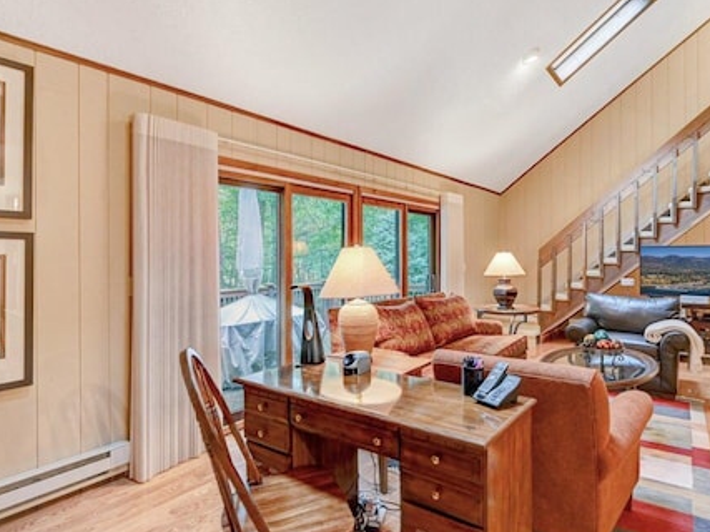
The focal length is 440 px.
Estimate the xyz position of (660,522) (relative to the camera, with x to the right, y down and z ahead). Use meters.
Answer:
(1.49, 1.24, 2.21)

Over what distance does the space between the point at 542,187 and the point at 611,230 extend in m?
1.16

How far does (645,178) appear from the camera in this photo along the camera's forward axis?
578 cm

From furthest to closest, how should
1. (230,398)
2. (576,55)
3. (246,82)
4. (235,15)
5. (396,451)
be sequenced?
(576,55), (230,398), (246,82), (235,15), (396,451)

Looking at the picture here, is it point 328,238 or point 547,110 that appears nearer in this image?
point 328,238

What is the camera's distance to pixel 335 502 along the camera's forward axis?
1651 mm

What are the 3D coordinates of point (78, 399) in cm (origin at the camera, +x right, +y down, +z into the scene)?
(-152, 73, 254)

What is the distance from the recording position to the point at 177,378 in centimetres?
284

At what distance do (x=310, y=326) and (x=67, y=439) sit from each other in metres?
1.47

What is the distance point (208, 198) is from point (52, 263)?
96 centimetres

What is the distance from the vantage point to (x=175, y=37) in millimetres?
2507

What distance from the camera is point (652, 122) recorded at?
6.00 m

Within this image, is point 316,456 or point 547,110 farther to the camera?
point 547,110

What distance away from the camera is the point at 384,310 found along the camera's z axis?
372 centimetres

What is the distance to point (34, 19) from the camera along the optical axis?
215 cm

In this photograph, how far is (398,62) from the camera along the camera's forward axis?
3.37 m

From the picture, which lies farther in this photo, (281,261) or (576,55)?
(576,55)

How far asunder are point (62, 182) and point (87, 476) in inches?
63.1

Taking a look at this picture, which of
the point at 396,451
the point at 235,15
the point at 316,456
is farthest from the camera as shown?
the point at 235,15

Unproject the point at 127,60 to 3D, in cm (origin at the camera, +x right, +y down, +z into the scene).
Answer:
(-133, -120, 255)

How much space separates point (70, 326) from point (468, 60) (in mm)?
3499

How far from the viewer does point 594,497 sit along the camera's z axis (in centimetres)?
171

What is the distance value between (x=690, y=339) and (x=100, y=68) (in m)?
4.90
